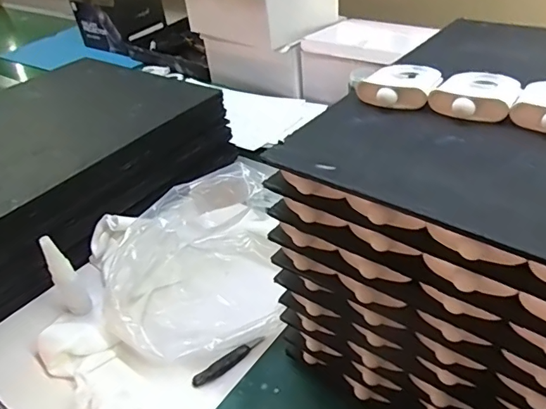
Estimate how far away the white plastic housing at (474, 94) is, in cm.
37.8
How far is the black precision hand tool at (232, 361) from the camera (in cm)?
48.6
